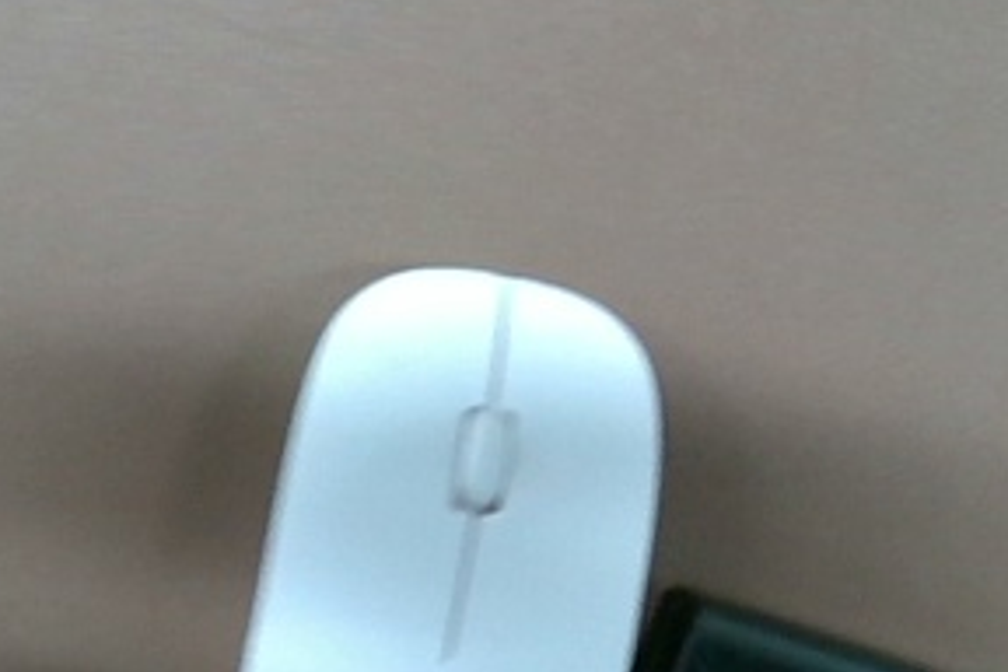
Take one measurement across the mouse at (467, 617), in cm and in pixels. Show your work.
True span ~ 5.9 cm
Edges: (262, 576), (632, 650)
Span in pixels = sqrt((632 - 262)**2 + (650 - 576)**2) = 377 px
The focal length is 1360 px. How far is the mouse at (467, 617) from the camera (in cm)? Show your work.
Depth = focal length * true span / span in pixels = 1360 * 5.9 / 377 = 21.3 cm
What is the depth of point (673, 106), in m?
0.220
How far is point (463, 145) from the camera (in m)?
0.219
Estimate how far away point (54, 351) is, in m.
0.218
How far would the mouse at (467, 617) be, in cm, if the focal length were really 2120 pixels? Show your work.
Depth = focal length * true span / span in pixels = 2120 * 5.9 / 377 = 33.2 cm
